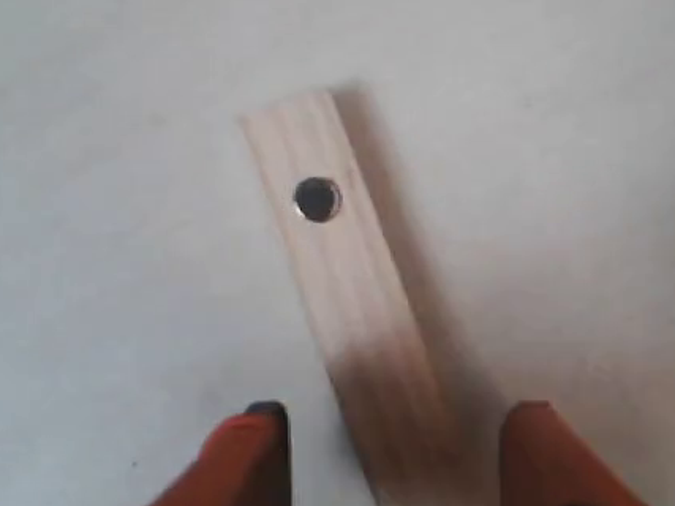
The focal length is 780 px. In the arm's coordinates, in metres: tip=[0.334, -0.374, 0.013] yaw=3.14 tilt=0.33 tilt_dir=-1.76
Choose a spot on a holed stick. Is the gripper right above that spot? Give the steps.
Holed stick: pixel (365, 366)
Going straight down, the gripper lands at: (398, 441)
Offset right in the image ≈ -0.005 m
Offset up in the image ≈ 0.012 m
Image right, in the arm's axes = (cos(yaw), sin(yaw)) = (cos(3.14), sin(3.14)) = (-1.000, 0.002)
Image up, in the arm's axes = (-sin(yaw), cos(yaw)) = (-0.002, -1.000)
Move = offset right * image right + offset up * image up = -0.005 * (-1.000, 0.002) + 0.012 * (-0.002, -1.000) = (0.005, -0.012) m
Target = tip + move = (0.334, -0.374) + (0.005, -0.012) = (0.339, -0.386) m
Distance to move = sqrt(0.005^2 + (-0.012)^2) = 0.013 m
Lined up (within 0.02 m)? 0.013 < 0.02, so yes
